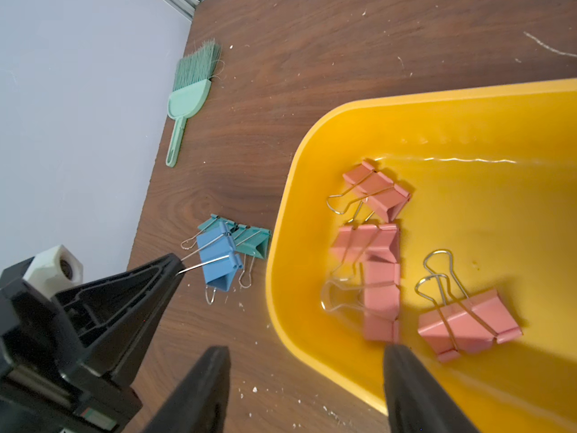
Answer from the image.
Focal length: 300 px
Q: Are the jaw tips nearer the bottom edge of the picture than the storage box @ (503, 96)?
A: Yes.
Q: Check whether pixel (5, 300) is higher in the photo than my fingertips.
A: Yes.
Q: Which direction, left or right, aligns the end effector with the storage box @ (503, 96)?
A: I'm going with right.
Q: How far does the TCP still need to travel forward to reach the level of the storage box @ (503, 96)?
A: It's 100 millimeters.
